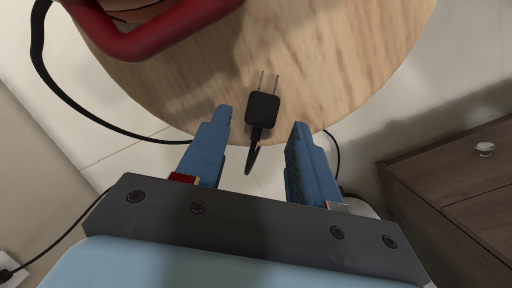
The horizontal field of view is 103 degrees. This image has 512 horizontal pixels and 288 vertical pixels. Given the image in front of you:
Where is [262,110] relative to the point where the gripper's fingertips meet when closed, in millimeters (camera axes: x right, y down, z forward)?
(2, -15, 7)

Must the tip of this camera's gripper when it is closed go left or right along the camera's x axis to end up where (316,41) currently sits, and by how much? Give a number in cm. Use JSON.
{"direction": "right", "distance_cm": 4.6}

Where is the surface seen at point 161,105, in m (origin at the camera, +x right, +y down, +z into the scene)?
(-0.083, -0.034, 0.180)

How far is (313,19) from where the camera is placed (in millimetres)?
159

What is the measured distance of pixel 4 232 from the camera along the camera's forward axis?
0.48 metres

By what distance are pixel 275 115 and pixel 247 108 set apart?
23 millimetres

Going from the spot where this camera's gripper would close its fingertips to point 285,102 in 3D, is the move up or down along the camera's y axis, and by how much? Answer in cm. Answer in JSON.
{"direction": "up", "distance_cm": 2.6}

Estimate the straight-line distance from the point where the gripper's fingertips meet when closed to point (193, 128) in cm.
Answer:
6.9

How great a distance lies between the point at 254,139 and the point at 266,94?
0.04 m

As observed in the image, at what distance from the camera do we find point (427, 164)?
557mm

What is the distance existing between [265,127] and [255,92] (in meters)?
0.03

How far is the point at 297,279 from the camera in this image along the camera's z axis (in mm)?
49

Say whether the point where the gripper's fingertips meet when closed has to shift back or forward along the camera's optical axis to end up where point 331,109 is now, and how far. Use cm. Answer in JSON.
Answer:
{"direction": "forward", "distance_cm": 2.8}

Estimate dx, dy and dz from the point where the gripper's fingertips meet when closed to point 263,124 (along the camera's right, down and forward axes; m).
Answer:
(0.003, -0.005, 0.009)

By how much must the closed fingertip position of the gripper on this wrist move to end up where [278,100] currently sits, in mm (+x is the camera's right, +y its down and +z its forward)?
(15, -23, 7)

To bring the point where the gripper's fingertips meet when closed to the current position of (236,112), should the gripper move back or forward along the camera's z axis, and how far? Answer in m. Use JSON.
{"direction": "forward", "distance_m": 0.030}

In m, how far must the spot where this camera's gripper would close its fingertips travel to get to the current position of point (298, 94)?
0.05

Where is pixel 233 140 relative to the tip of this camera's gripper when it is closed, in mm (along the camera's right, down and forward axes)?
(-24, 8, 38)

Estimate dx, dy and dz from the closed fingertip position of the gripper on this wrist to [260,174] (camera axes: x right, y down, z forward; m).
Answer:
(0.013, 0.117, 0.558)

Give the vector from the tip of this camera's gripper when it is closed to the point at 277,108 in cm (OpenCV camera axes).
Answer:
(1.4, -1.7, 0.8)
